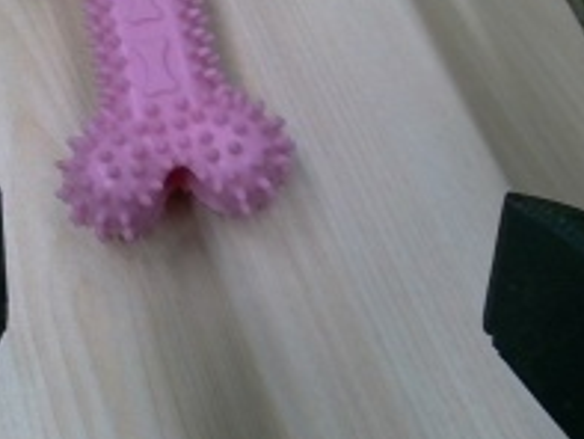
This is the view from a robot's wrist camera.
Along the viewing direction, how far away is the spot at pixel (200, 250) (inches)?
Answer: Around 6.9 inches.
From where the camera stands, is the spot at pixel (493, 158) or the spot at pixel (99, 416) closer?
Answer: The spot at pixel (99, 416) is nearer the lens.
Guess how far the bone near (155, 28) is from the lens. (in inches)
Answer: Maybe 6.2 inches.
